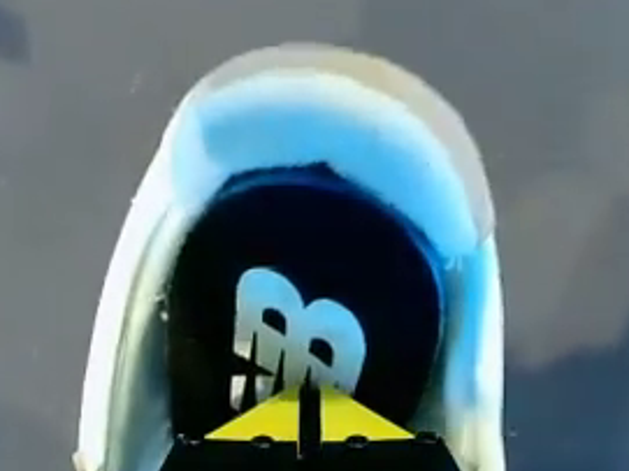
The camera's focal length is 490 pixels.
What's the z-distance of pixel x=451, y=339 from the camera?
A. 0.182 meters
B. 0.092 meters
B
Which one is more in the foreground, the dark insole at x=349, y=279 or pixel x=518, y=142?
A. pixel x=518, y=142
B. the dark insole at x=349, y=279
B
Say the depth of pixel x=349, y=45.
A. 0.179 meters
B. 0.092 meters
A
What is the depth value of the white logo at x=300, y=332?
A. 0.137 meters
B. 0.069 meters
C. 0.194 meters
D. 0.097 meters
D
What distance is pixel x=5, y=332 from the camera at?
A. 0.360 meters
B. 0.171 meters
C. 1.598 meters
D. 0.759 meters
B
